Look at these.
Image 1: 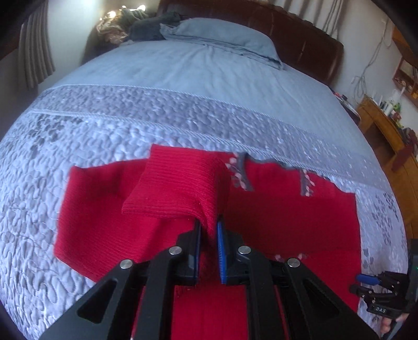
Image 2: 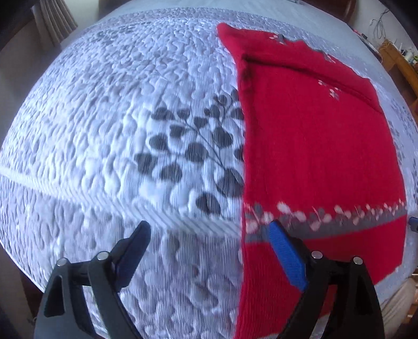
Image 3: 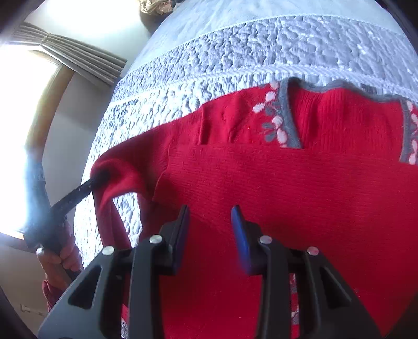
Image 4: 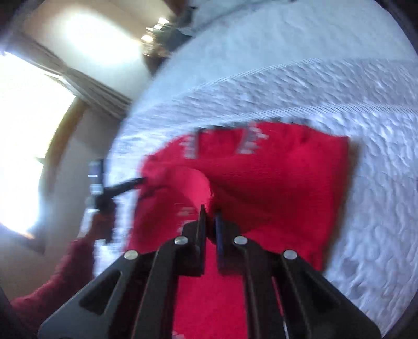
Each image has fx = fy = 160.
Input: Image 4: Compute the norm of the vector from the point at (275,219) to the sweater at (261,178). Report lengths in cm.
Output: Roughly 5.9 cm in a straight line.
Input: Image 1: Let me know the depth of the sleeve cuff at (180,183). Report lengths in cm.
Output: 11.7 cm or so.
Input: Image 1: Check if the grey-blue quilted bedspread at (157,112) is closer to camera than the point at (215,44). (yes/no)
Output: Yes
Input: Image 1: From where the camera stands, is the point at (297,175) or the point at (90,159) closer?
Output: the point at (90,159)
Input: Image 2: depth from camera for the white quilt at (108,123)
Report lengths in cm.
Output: 16.3 cm, roughly.
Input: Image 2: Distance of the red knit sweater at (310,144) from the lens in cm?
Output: The depth is 17.0 cm.
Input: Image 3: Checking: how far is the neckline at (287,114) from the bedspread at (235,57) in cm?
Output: Somewhere around 14.3 cm.
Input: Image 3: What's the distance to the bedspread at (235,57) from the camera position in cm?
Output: The depth is 20.4 cm.
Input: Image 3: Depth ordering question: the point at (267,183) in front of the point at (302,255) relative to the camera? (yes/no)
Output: No
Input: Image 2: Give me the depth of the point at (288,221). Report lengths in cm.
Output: That's 13.5 cm.
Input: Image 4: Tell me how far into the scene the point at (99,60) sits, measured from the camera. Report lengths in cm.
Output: Close to 98.9 cm.
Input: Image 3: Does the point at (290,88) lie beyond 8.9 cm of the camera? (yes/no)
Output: Yes
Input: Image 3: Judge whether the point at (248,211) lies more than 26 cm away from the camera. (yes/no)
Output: No
